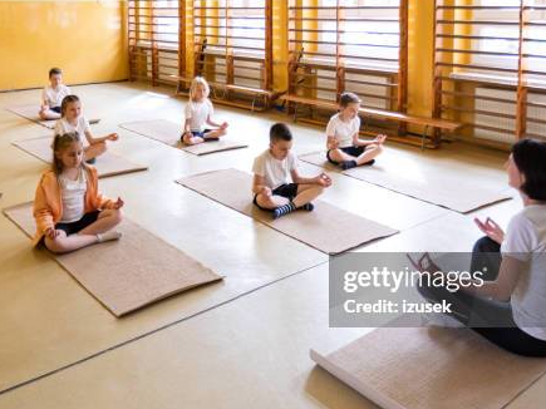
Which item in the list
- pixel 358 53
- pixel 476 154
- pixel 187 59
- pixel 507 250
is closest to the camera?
pixel 507 250

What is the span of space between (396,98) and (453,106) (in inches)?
24.6

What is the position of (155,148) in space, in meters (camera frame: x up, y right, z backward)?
(0.51, -1.08, -5.64)

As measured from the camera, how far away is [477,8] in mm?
5221

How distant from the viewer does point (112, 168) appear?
4892 mm

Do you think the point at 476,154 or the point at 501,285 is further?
the point at 476,154

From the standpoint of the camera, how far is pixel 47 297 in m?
2.79

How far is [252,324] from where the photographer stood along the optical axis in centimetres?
257

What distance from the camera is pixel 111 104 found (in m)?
8.00

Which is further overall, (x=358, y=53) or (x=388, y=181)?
(x=358, y=53)

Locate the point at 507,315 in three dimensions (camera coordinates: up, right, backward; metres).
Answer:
(-0.39, 0.83, -2.21)

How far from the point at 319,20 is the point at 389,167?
8.87 ft

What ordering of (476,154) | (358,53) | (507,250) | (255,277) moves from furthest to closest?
(358,53)
(476,154)
(255,277)
(507,250)

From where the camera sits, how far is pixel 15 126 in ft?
21.9

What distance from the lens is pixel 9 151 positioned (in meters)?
5.52

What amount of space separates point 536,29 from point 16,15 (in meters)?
7.25

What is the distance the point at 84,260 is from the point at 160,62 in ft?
23.6

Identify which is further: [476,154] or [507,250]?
[476,154]

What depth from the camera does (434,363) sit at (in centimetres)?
221

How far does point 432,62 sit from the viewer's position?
584 cm

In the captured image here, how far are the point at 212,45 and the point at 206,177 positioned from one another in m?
4.48

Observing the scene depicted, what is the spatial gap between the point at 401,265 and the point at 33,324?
5.76ft

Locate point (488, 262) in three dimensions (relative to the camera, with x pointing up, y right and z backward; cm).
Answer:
(-23, 86, -249)
